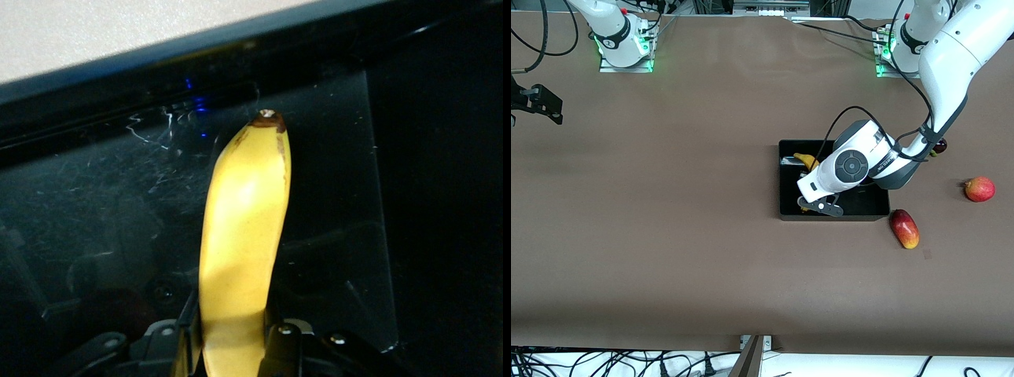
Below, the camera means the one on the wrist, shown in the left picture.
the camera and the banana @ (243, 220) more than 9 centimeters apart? yes
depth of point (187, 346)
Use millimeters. Roughly 125 millimeters.
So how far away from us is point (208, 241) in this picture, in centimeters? 12.9 centimeters, roughly.
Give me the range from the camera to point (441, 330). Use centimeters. 17.9 centimeters or so.
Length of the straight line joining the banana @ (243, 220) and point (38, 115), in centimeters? My estimate is 7.9 centimeters.
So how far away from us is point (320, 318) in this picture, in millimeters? It's 221 millimeters away.
